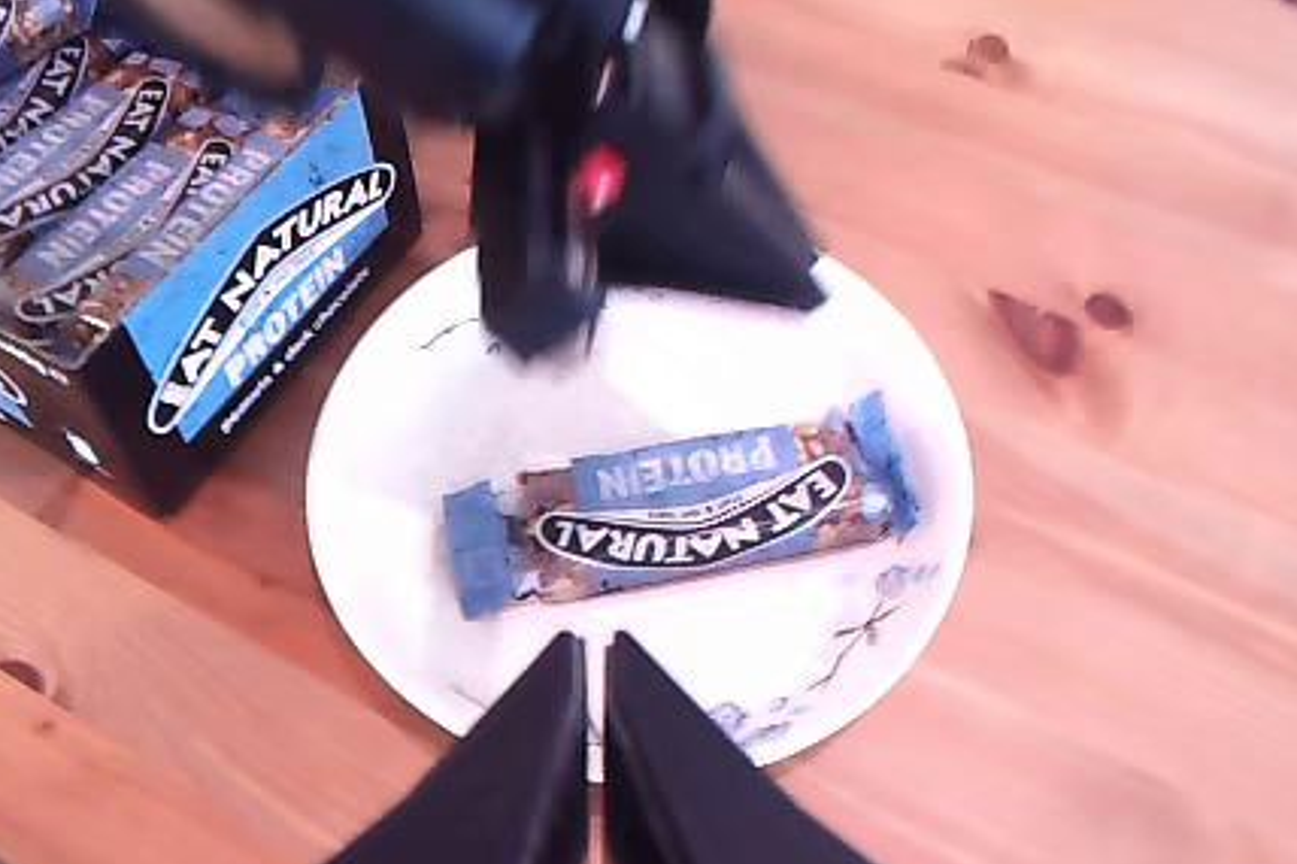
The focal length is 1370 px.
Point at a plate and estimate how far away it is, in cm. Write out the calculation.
Location: (765, 641)
Edge pixels: (307, 511), (970, 522)
Size in pixels = √((970 − 307)² + (522 − 511)²) = 663 px
Real size ≈ 19.1 cm
Depth = focal length × real size / size in pixels = 1370 × 19.1 / 663 = 39.5 cm
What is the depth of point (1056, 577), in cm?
41.6
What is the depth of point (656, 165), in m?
0.283
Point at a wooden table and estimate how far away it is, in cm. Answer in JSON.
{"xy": [1283, 198], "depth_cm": 49.3}
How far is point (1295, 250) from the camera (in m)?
0.480
